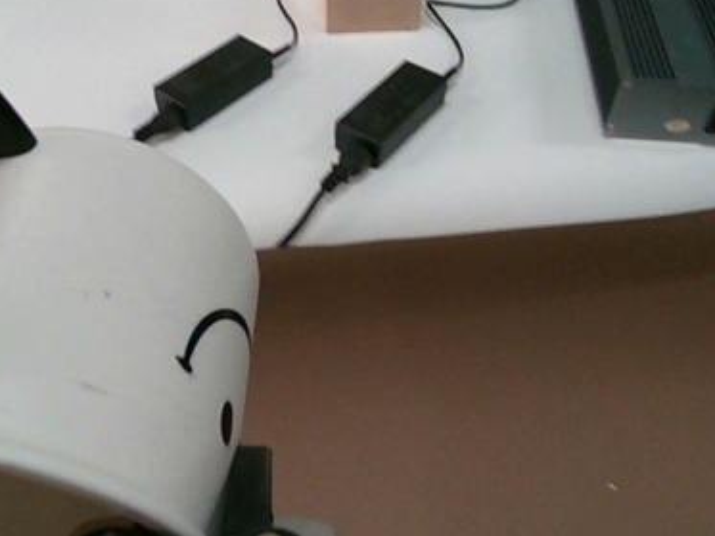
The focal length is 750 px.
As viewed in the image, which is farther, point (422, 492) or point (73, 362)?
point (422, 492)

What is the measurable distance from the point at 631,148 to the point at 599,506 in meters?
0.325

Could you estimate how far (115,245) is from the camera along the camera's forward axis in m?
0.134

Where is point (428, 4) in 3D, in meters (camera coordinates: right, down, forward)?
(0.073, -0.276, 0.770)

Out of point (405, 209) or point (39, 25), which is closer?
point (405, 209)

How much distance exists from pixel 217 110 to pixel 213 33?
12.9 centimetres

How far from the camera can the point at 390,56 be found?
2.325 feet

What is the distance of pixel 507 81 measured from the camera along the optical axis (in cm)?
69.2

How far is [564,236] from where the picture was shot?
0.557 m

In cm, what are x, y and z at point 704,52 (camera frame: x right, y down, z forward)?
(28.3, -17.8, 63.3)

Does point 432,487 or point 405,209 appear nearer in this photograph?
point 432,487

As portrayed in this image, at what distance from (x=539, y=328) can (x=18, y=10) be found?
615 millimetres

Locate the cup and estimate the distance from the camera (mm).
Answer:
(33, 295), 120 mm

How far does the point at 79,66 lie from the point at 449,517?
0.524 m

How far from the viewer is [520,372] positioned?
0.485m

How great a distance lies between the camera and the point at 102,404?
0.369 feet

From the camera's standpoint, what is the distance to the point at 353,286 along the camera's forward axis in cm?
51.9

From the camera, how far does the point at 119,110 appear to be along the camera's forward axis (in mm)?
641
